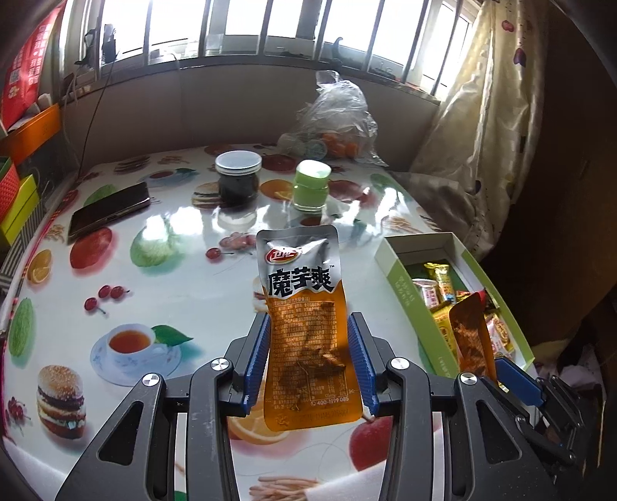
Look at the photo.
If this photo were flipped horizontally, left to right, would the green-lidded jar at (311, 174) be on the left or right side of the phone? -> Left.
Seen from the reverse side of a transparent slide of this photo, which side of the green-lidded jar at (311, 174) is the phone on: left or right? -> Right.
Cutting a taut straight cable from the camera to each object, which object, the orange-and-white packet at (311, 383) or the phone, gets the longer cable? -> The phone.
